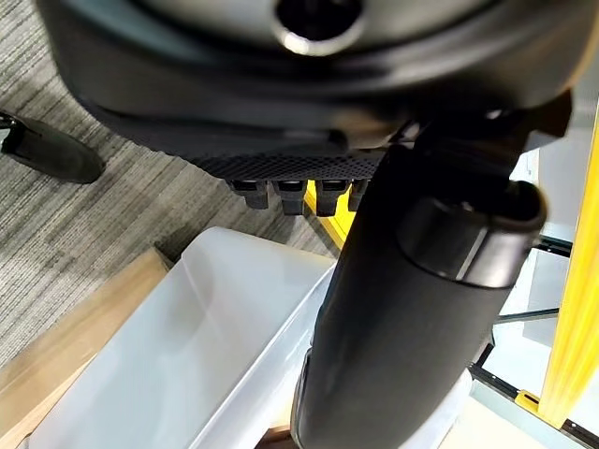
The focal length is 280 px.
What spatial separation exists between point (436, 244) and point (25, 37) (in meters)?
0.637

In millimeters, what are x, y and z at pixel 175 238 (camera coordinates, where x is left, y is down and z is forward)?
(286, 8, 584)

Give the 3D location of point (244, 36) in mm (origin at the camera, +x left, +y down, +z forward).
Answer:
(9, -27, 38)

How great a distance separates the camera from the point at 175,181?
55.4cm

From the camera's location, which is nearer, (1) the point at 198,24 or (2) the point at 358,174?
(1) the point at 198,24

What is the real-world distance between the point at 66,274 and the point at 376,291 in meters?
0.657

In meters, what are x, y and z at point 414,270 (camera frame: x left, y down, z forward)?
(-0.017, 0.006, 0.049)

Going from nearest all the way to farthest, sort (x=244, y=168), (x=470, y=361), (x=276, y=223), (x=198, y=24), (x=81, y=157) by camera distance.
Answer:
(x=198, y=24)
(x=470, y=361)
(x=244, y=168)
(x=81, y=157)
(x=276, y=223)

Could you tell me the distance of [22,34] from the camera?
397 mm

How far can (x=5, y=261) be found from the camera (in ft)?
1.509

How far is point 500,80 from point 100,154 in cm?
60.7

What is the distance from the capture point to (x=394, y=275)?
5.1cm

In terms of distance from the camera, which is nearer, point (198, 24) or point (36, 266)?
point (198, 24)

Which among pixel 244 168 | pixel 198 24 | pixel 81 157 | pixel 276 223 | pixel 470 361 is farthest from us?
pixel 276 223

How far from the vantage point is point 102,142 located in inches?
19.08

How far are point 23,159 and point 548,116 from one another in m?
0.611

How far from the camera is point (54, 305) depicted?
51.4 centimetres

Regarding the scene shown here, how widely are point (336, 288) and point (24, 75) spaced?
2.003 feet

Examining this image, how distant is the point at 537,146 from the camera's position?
0.164ft

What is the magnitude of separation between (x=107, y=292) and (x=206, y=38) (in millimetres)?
599

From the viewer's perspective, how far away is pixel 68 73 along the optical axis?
0.045 metres

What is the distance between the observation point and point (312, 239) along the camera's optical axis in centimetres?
80.4
